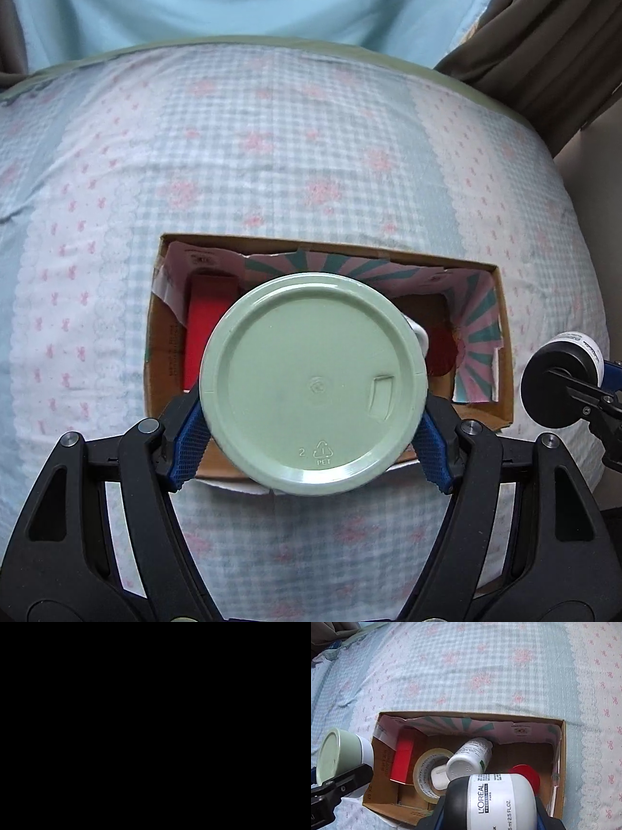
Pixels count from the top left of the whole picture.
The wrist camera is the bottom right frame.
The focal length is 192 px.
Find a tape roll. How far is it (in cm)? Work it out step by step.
Location: (426, 774)
Opposite edges: (422, 799), (437, 748)
Size in the image = sqrt((437 - 422)^2 + (799 - 748)^2) = 53 px
True size: about 9.0 cm
Depth = focal length * true size / size in the image = 192 * 9.0 / 53 = 32.6 cm
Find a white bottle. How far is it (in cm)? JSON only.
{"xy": [469, 758], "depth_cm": 23.3}
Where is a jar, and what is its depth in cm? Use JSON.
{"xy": [339, 754], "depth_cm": 13.7}
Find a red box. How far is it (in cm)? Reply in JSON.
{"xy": [402, 760], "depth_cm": 32.5}
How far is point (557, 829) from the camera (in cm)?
8.2
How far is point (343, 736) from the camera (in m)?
0.14
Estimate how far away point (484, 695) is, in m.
0.36
